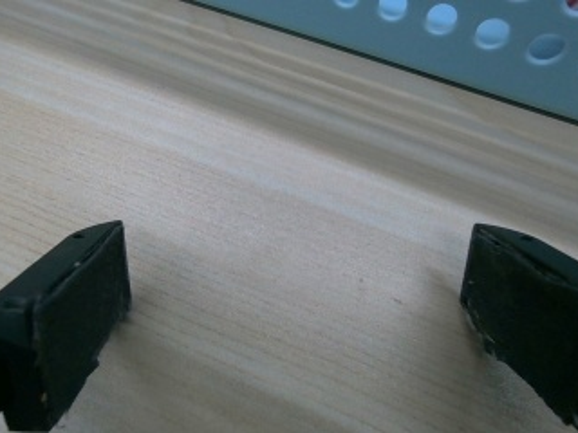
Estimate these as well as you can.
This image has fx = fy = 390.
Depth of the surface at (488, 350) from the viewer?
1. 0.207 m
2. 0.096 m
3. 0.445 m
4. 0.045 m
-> 2.
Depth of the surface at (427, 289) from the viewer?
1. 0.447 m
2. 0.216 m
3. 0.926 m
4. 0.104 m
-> 4.
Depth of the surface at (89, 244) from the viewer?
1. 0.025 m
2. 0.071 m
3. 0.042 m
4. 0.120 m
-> 2.
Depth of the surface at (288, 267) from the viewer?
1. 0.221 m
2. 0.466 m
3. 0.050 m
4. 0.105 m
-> 4.
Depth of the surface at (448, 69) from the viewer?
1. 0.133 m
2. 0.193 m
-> 1.
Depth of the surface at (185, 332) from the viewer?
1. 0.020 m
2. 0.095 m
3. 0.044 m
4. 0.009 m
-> 2.
